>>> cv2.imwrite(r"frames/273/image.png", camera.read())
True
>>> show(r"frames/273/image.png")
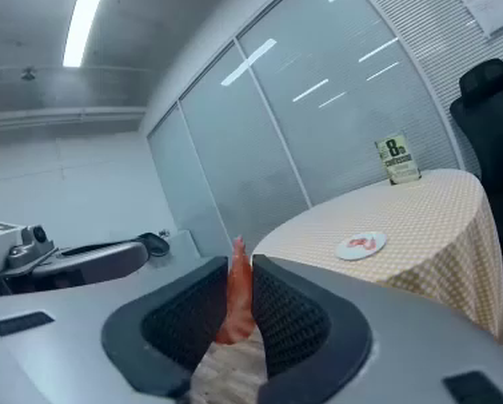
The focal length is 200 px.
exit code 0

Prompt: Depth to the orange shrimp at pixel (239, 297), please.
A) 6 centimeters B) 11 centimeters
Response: B

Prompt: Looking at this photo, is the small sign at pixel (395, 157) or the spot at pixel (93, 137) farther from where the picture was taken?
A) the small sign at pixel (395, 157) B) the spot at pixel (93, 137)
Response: B

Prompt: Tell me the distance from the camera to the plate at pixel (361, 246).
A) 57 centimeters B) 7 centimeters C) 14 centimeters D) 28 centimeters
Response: A

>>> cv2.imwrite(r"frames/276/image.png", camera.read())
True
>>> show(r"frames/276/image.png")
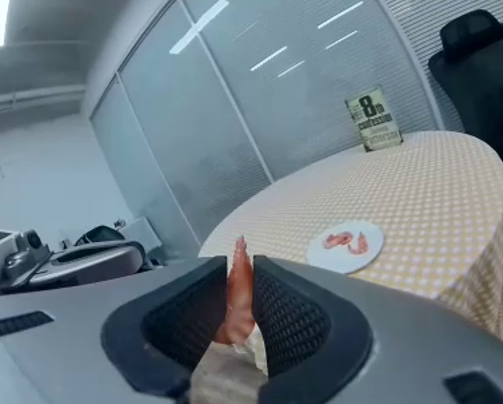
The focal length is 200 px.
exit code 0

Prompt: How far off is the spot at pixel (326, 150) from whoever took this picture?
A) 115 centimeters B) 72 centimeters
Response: A

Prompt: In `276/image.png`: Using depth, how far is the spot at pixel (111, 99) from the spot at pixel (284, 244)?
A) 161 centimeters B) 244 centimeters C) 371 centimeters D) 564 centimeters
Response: B

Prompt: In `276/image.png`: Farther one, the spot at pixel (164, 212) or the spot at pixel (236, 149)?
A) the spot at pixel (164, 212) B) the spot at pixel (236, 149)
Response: A

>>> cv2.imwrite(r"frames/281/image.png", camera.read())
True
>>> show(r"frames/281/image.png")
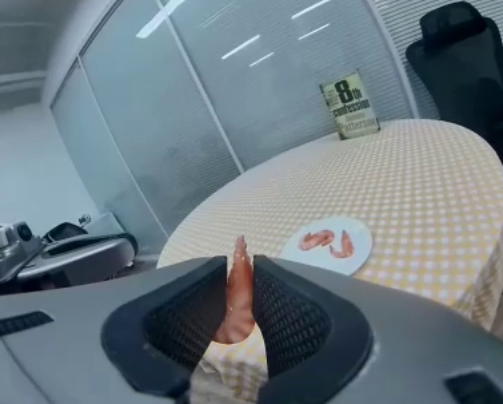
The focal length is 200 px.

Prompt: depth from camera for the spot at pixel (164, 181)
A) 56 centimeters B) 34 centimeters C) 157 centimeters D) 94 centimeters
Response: C

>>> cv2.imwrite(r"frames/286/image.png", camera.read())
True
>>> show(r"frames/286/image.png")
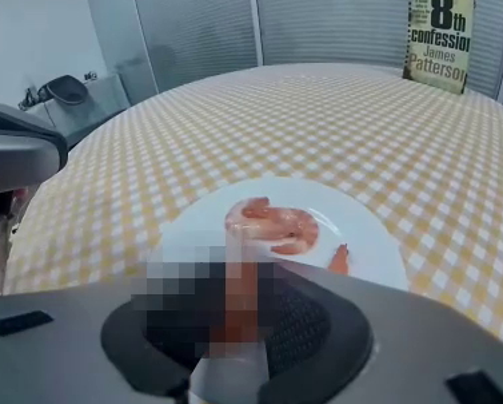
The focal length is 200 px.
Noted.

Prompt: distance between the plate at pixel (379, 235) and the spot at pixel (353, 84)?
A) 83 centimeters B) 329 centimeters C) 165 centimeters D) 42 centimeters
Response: D

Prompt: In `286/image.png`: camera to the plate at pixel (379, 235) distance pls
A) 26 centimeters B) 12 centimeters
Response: B

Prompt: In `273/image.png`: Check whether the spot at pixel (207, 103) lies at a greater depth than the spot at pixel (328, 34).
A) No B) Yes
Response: B

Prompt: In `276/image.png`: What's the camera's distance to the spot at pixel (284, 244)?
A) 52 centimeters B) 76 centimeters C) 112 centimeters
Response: A

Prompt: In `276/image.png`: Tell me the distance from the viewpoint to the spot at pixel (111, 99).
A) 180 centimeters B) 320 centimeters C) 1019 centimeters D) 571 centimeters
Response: A

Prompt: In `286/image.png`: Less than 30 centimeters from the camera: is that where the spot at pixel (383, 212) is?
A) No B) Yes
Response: B

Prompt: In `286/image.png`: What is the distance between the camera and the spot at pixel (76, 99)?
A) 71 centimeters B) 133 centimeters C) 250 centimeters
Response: B

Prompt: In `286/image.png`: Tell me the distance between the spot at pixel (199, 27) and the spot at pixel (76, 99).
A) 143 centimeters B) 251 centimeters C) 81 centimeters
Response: A

